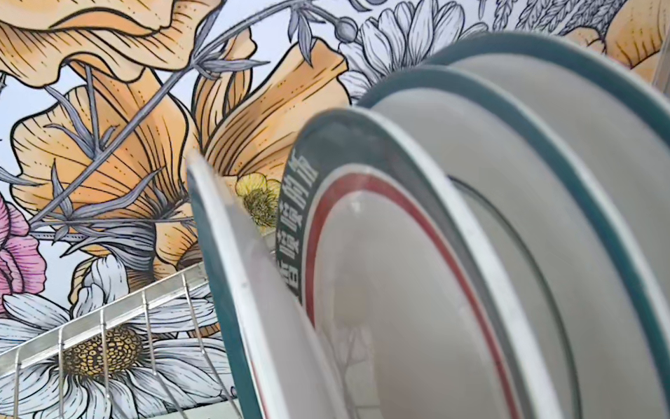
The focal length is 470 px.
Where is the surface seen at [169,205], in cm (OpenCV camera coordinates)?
(-14.4, -0.1, 40.9)

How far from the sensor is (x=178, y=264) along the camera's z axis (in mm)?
444

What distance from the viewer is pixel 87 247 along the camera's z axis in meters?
0.42

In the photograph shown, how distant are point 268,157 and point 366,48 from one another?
0.353ft

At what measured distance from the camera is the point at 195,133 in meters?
0.38

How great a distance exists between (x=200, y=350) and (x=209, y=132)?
253mm

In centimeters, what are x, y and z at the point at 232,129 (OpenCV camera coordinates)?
(-8.2, -5.4, 38.1)

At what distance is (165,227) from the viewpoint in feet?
1.38

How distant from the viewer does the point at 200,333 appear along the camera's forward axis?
1.636ft

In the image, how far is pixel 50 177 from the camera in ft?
1.24

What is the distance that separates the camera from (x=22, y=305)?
1.446 ft

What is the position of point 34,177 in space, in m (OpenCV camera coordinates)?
(-0.241, -0.022, 0.375)

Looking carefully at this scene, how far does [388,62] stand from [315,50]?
0.05m

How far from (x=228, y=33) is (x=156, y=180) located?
0.410 ft

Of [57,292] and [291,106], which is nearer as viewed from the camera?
[291,106]

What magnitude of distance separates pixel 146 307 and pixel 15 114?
20.0 centimetres

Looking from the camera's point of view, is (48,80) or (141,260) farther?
(141,260)

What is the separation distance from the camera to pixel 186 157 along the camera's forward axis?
389 mm

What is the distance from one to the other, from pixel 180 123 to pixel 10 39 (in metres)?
0.11

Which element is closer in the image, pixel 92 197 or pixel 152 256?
pixel 92 197

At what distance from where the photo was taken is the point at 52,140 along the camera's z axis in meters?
0.36

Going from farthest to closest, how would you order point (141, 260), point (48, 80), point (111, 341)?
point (111, 341) → point (141, 260) → point (48, 80)

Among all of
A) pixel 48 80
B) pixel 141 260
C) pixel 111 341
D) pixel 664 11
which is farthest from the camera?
pixel 111 341
